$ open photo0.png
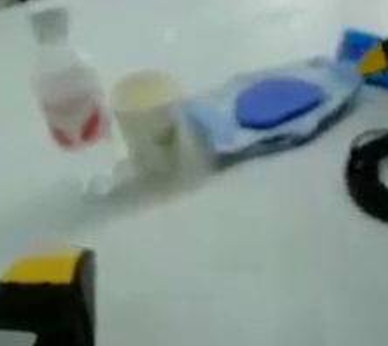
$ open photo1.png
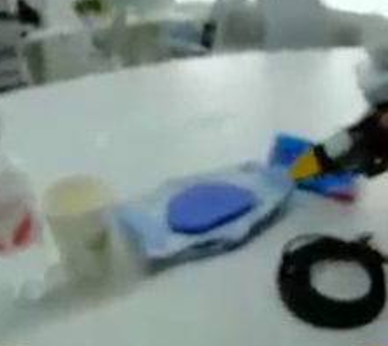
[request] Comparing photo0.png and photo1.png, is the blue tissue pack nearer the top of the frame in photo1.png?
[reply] No.
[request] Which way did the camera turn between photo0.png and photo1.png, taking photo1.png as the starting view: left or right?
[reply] Left.
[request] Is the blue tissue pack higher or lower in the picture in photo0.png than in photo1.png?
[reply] Higher.
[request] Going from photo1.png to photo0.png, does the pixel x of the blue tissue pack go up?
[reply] Yes.
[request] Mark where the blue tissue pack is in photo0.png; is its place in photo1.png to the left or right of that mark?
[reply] Left.
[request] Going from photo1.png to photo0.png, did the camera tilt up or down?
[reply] Down.
